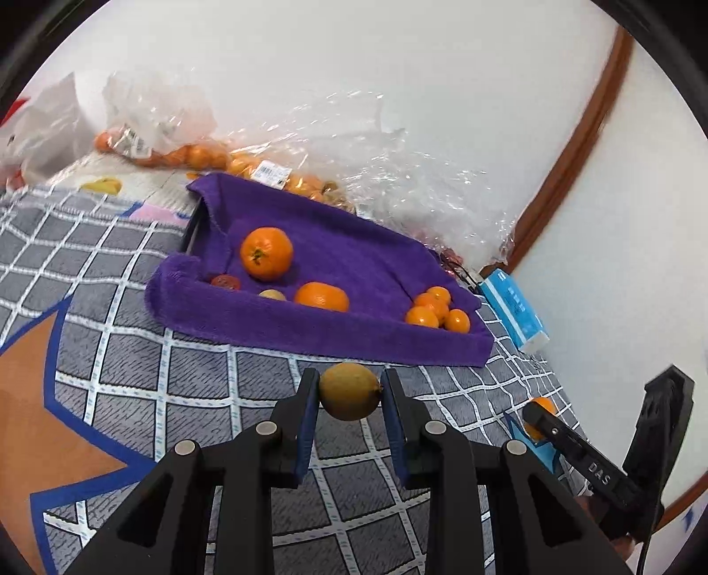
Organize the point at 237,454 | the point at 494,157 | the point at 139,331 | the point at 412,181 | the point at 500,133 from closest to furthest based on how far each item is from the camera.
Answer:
the point at 237,454, the point at 139,331, the point at 412,181, the point at 500,133, the point at 494,157

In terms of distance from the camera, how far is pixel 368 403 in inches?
4.32

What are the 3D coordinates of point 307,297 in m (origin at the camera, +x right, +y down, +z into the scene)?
(-0.029, -0.007, 0.189)

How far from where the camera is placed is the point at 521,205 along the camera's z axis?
61.3 centimetres

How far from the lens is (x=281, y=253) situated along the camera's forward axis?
201 millimetres

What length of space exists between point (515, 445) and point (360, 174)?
0.439 meters

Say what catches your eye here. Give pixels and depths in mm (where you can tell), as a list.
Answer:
- yellow lemon (350, 391): 107 mm
- white wall (354, 66)

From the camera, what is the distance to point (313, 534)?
0.095 m

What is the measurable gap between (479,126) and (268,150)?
0.444m

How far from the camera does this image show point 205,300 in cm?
13.9

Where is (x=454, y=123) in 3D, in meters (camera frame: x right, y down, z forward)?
(0.219, -0.382, 0.439)

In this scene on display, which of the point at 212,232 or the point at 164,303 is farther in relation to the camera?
the point at 212,232

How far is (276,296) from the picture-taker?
0.180 m

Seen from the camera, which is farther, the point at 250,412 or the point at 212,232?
the point at 212,232

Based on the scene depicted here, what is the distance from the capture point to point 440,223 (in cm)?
42.9

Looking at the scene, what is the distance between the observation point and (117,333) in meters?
0.115

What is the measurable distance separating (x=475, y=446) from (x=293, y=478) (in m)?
0.055

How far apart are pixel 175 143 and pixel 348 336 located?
30.9 cm
